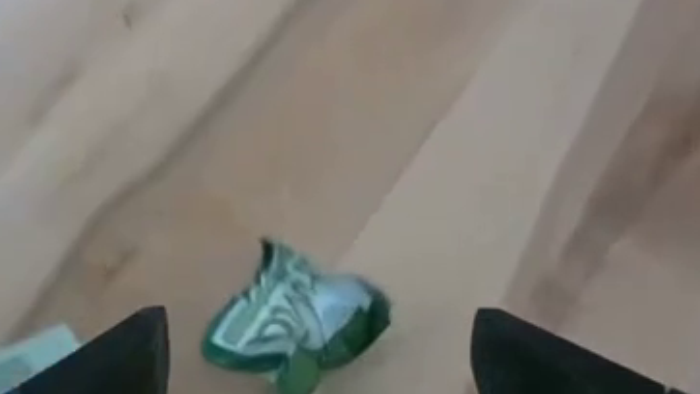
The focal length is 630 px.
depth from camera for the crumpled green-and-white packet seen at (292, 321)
~13.9 cm

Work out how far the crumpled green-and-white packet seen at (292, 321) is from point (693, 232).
~11.4 cm

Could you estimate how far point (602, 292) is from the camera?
~17.0 cm

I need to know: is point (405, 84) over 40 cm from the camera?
nope

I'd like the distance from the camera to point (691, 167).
~19.0 cm

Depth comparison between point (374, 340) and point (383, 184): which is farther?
point (383, 184)

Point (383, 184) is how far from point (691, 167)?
~8.8 cm

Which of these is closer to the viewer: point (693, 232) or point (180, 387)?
point (180, 387)

